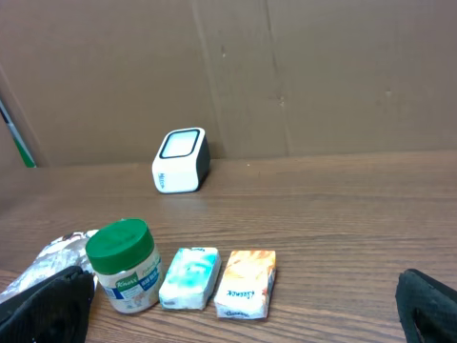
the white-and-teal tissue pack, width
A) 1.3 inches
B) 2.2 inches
B) 2.2 inches

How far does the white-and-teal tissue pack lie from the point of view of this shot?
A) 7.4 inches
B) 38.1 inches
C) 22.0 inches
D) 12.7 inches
D) 12.7 inches

